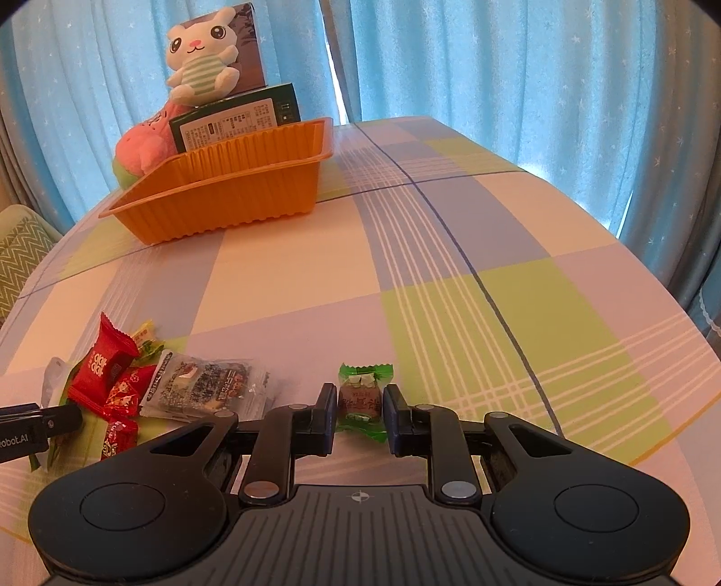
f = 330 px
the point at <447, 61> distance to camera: 58.8 centimetres
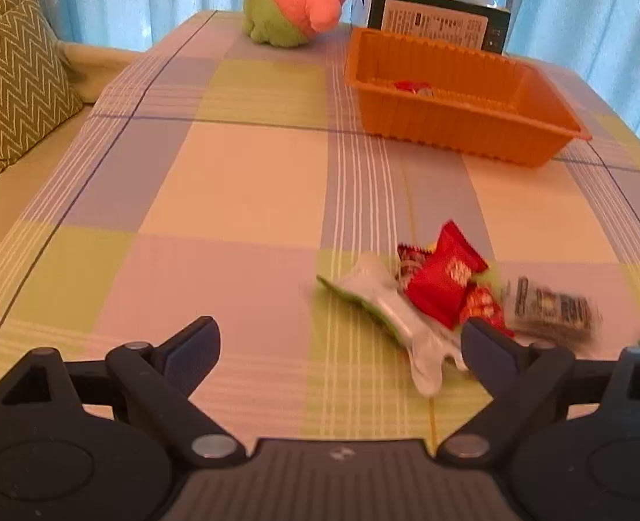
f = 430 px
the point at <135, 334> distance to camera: 26.2 centimetres
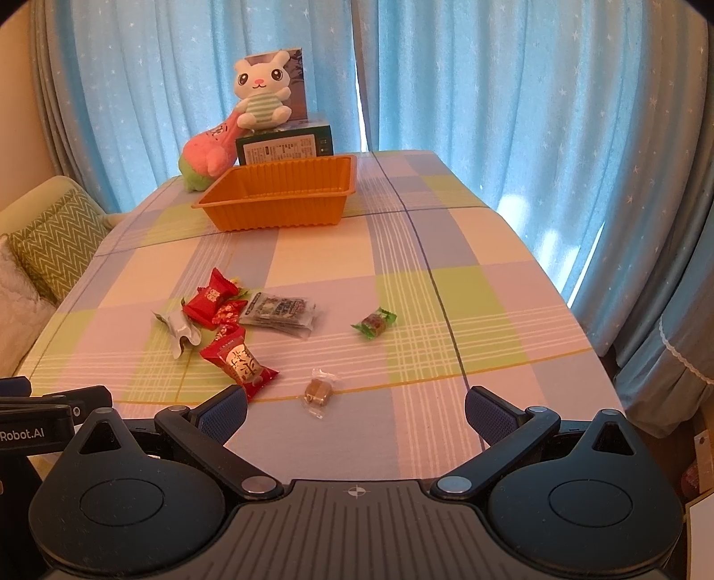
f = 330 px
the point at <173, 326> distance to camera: 34.7 centimetres
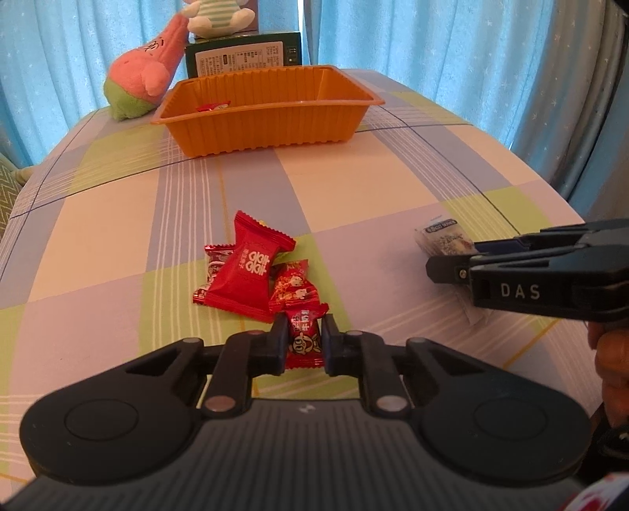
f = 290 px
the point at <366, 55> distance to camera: 70.6 centimetres
